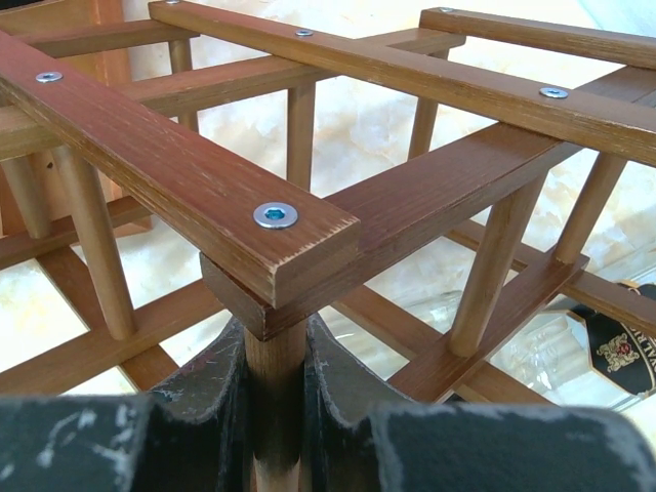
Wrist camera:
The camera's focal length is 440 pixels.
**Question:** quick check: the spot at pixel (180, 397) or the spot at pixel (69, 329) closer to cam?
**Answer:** The spot at pixel (180, 397)

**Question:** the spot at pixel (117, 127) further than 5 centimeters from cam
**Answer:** Yes

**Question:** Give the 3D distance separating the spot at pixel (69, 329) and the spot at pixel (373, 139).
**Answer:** 27.8 centimeters

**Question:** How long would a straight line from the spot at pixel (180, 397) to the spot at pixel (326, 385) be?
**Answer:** 2.5 centimeters

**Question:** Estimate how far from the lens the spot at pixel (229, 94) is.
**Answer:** 16.2 centimeters

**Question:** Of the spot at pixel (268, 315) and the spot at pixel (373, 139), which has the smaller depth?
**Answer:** The spot at pixel (268, 315)

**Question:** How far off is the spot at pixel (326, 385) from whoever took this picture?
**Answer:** 7.9 centimeters

